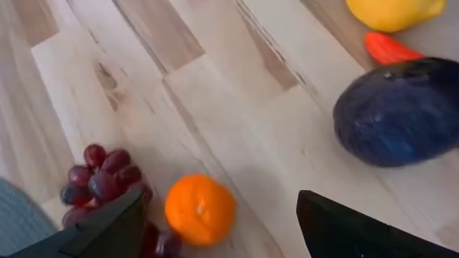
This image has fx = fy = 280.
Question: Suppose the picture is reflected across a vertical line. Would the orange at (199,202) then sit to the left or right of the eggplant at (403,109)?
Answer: Right

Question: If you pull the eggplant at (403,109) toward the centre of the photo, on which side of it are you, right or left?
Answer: Left

